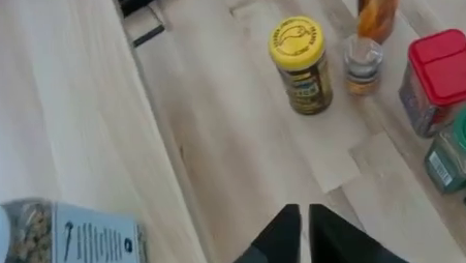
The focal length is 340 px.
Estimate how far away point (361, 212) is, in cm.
33.8
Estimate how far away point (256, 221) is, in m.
0.36
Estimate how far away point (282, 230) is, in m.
0.08
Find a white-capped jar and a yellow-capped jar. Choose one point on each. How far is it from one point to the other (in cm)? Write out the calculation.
White-capped jar: at (31, 244), depth ≈ 14.2 cm
Yellow-capped jar: at (298, 35), depth ≈ 28.6 cm
Difference in the image plane ≈ 18.9 cm
Depth difference = 28.6 - 14.2 = 14.4 cm
Distance = √(difference in the image plane² + depth difference²) = √(18.9² + 14.4²) = 23.8 cm
